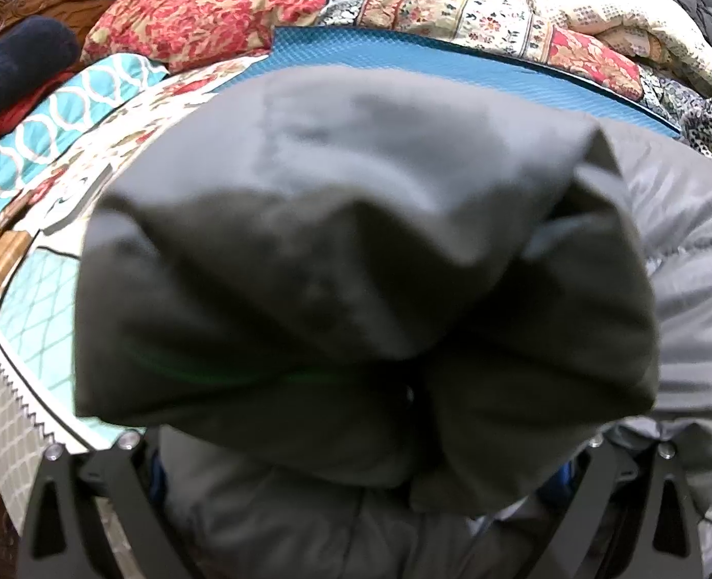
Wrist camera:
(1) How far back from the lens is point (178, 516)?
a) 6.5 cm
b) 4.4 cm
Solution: a
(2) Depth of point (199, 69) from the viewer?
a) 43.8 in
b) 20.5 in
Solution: b
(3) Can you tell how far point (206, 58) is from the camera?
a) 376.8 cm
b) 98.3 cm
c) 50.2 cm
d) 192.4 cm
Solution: c
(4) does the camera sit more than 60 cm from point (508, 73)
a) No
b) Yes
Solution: a
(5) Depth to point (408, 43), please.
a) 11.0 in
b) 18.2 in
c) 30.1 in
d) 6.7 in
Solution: b
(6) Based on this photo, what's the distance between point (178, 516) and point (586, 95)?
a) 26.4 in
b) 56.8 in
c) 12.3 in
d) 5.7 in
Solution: a
